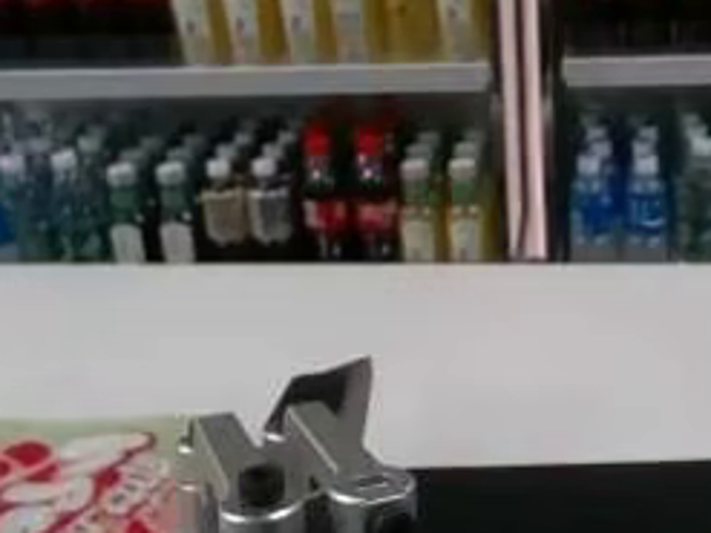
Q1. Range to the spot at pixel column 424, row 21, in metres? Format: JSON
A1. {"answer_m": 1.329}

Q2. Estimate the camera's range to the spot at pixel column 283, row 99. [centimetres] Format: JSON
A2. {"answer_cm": 165.8}

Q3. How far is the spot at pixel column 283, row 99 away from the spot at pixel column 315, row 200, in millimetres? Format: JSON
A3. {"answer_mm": 285}

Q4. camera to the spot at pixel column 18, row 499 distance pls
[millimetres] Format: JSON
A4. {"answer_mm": 401}

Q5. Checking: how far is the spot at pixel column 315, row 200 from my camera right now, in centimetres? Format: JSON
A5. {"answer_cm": 144.8}

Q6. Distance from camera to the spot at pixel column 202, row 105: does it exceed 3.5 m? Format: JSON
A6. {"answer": false}

